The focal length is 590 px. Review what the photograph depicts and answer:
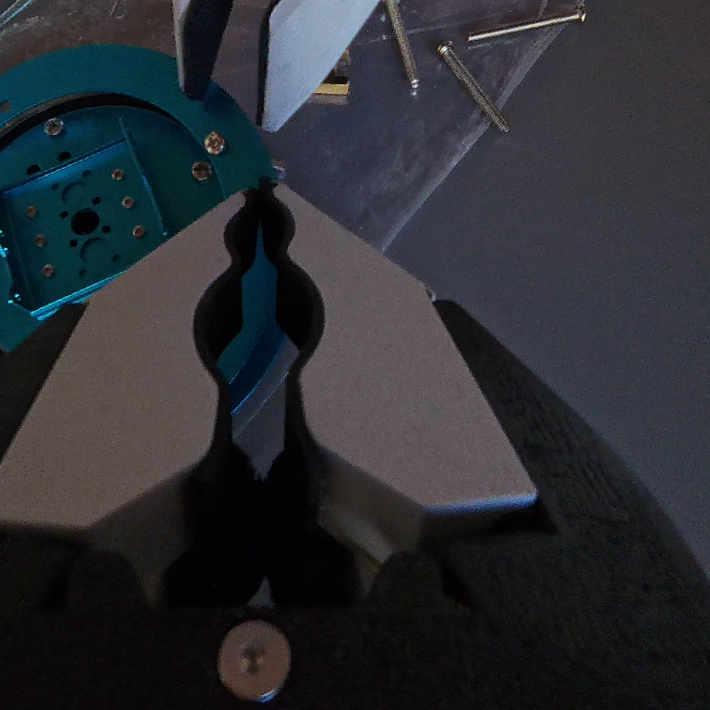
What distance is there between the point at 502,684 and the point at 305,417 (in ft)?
0.112

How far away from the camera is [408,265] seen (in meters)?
0.177

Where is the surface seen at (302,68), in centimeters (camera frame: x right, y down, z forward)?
(-1.2, -6.7, 12.8)

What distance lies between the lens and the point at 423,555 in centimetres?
7.0

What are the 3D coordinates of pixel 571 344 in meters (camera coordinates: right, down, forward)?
(0.056, -0.005, 0.173)

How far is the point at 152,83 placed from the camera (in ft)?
0.508

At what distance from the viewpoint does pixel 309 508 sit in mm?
160

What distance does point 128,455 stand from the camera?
0.234 ft

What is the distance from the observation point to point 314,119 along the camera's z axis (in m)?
0.186

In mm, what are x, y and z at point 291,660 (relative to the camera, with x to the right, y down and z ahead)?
(-6, 25, 56)

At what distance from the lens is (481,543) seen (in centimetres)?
7.0

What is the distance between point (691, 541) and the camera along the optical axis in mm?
164

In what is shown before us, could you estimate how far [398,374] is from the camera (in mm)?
86
